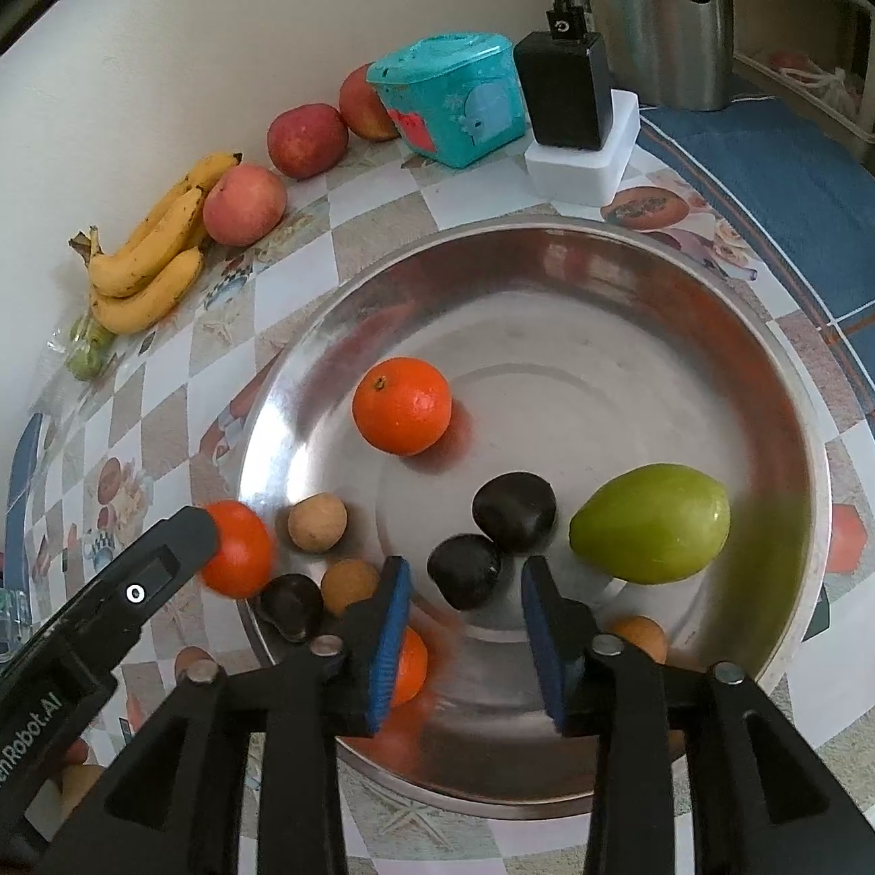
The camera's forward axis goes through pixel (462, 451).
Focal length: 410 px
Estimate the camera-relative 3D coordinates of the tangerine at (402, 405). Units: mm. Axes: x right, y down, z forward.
-22, -21, 151
